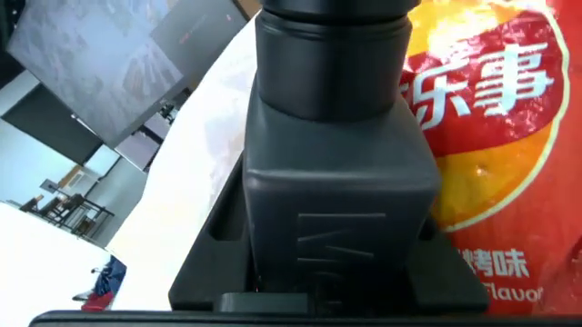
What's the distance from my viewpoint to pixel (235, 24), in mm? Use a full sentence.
Relative to the camera, pixel (235, 24) sits at a depth of 437 mm.
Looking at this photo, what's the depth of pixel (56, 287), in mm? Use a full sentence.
Pixel (56, 287) is at a depth of 2368 mm.
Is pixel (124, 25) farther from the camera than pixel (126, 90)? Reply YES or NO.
NO.
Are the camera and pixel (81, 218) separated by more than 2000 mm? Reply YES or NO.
YES.
